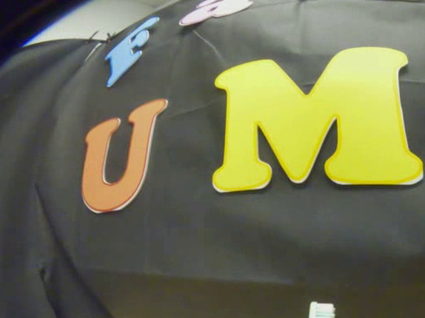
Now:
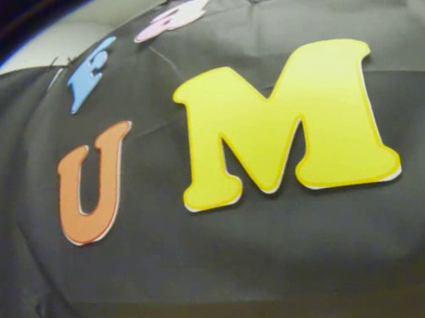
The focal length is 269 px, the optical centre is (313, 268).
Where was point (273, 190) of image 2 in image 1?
[301, 180]
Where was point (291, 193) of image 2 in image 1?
[317, 185]
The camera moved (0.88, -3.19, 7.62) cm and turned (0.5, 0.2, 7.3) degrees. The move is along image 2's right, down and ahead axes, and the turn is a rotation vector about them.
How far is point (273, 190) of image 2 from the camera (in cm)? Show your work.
In image 1: (301, 180)
Lens distortion: too large to triangulate
Estimated depth ~ 32.6 cm
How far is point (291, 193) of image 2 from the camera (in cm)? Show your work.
In image 1: (317, 185)
Lens distortion: too large to triangulate
Estimated depth ~ 32.9 cm
